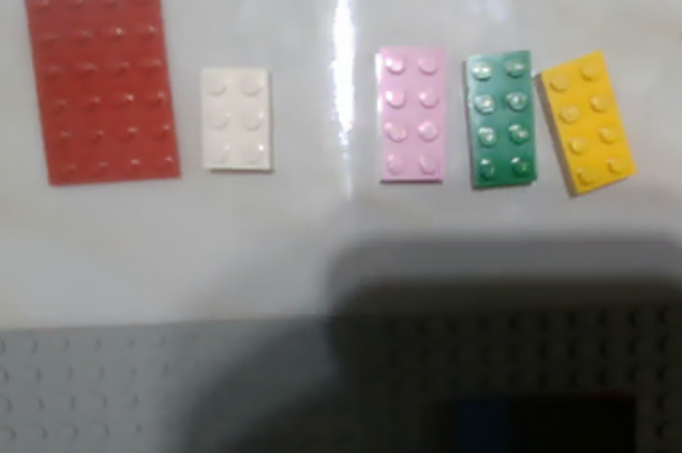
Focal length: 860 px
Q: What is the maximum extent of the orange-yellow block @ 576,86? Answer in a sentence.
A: The maximum extent of the orange-yellow block @ 576,86 is roughly 32 millimetres.
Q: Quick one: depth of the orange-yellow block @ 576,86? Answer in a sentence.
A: By my estimate, the orange-yellow block @ 576,86 is 215 millimetres from the camera.
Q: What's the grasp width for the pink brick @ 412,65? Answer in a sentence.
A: The estimated width of the pink brick @ 412,65 is 16 millimetres.
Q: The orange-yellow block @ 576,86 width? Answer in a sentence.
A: The real-world width of the orange-yellow block @ 576,86 is close to 17 millimetres.
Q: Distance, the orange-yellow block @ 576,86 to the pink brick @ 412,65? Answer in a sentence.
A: The straight-line distance between the orange-yellow block @ 576,86 and the pink brick @ 412,65 is 41 millimetres.
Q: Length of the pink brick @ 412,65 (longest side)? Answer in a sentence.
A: The estimated length of the pink brick @ 412,65 is 32 millimetres.
